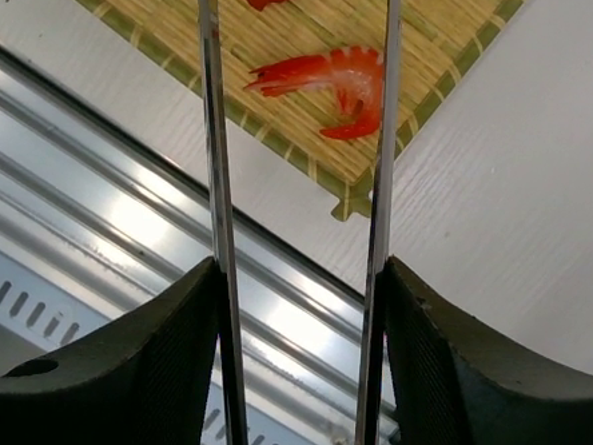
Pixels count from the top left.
From the lens, pixel column 171, row 241 is about 30.1 centimeters away.
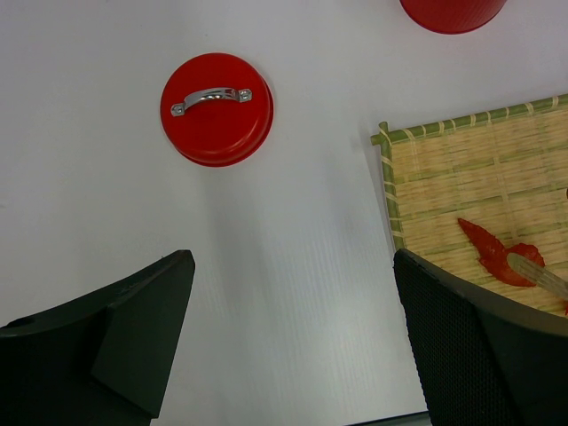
From the lens, pixel column 515, row 383 is about 6.8 centimeters away.
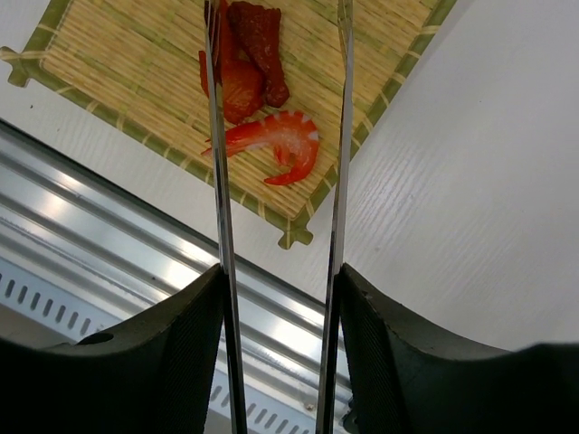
From the lens, pixel column 508, row 189 is about 24.4 centimeters away.
